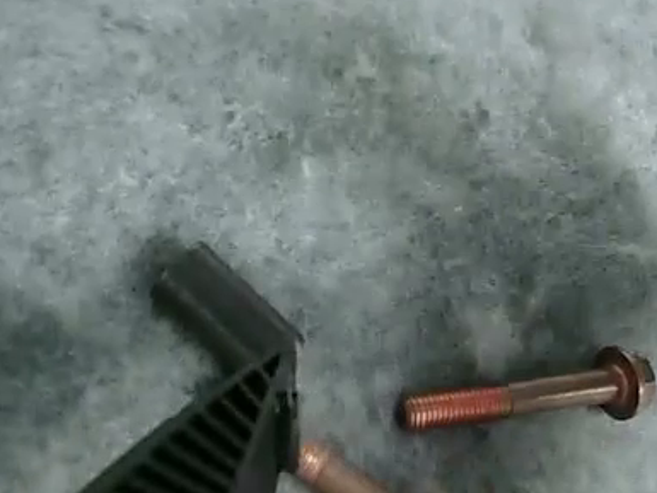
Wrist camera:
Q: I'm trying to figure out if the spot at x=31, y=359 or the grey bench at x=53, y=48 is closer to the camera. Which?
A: The spot at x=31, y=359
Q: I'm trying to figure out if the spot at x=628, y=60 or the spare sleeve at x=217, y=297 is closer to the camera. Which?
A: The spare sleeve at x=217, y=297
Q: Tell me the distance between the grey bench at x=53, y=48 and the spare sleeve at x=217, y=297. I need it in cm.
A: ~8.2 centimeters
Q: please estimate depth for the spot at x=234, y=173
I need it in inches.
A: ~8.2 inches
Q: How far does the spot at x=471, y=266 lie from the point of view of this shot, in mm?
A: ~223 millimeters
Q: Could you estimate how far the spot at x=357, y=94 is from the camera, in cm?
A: ~23.1 centimeters
